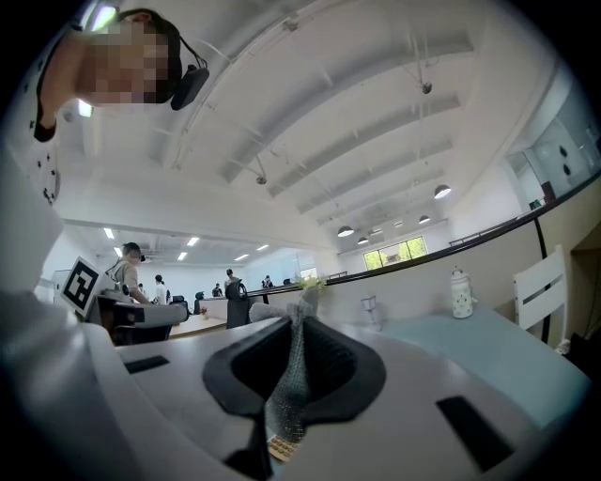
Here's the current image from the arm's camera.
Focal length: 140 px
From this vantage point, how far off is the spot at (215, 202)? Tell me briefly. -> Estimated at 2.6 m.
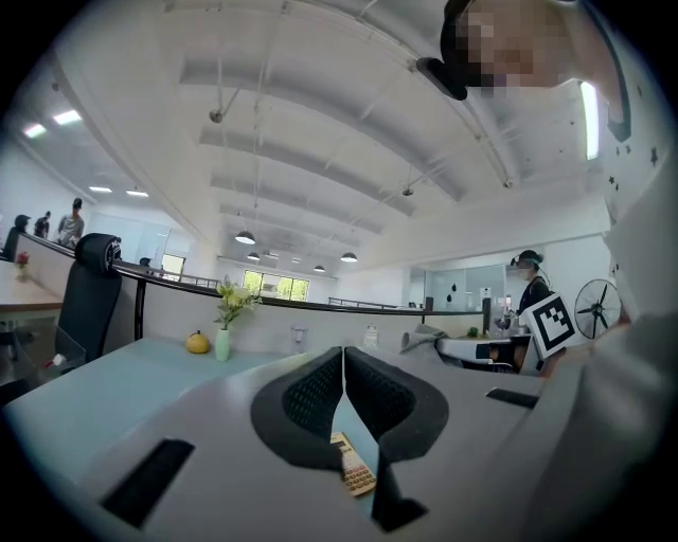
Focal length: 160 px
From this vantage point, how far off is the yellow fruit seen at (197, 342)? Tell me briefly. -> Estimated at 0.5 m.
